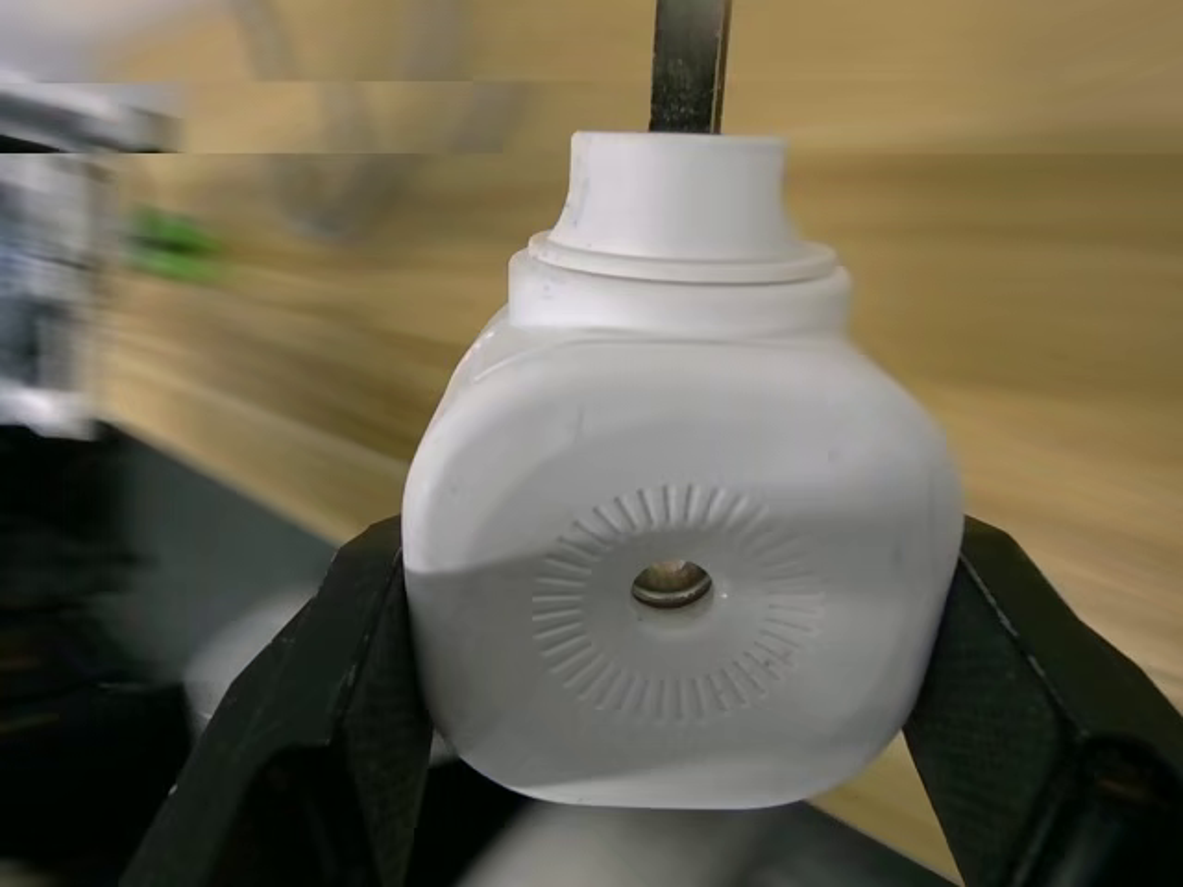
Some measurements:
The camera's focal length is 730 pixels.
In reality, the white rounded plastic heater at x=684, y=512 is 2.1in wide.
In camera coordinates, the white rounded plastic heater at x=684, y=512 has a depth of 2.7in.
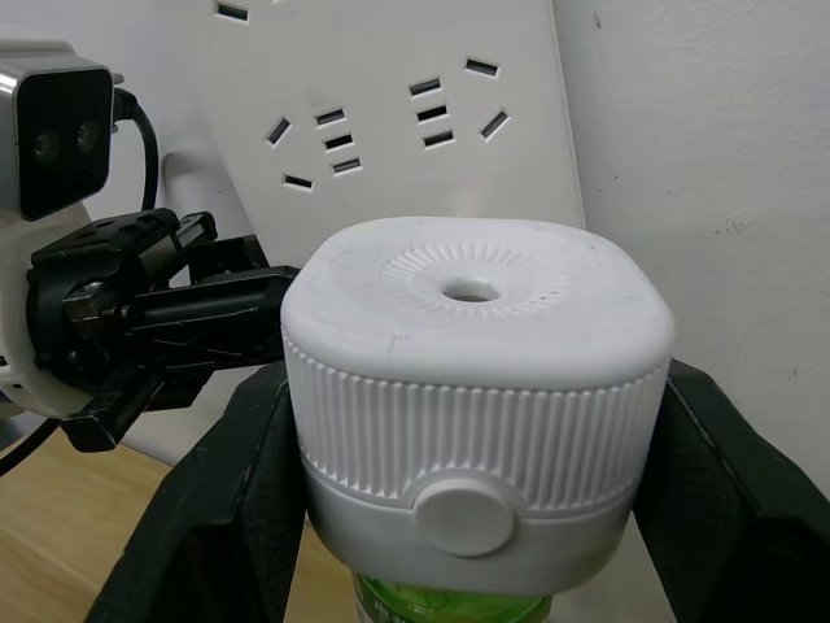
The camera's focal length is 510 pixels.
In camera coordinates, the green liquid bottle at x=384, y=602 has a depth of 3.2in.
